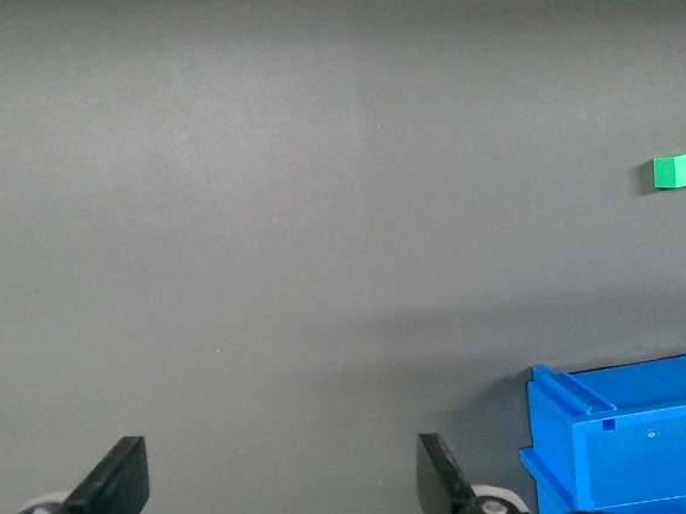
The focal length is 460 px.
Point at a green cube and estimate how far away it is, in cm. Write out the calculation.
Position in the image: (671, 169)
Edge pixels: (672, 156), (672, 187)
Apparent size = 187 - 156 = 31 px
Real size: about 3.5 cm
Distance = focal length * real size / apparent size = 460 * 3.5 / 31 = 51.9 cm
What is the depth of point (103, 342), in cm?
59.9
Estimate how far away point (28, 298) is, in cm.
58.9
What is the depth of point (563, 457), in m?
0.51
